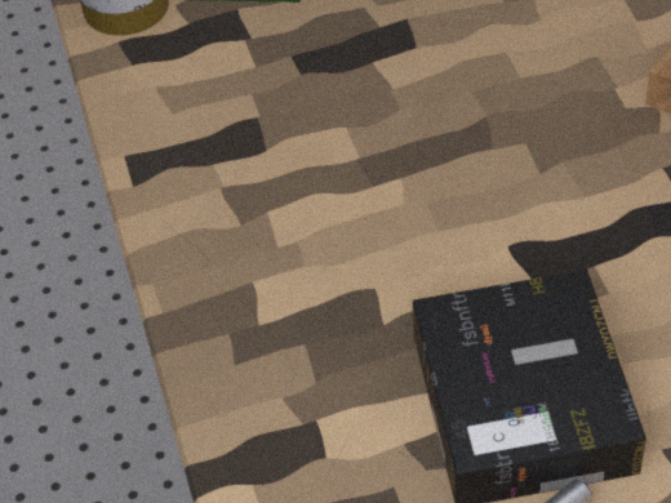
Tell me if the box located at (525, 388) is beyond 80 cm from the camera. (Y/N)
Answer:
N
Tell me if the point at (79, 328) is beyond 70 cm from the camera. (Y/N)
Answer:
Y
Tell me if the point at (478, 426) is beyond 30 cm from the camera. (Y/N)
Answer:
Y
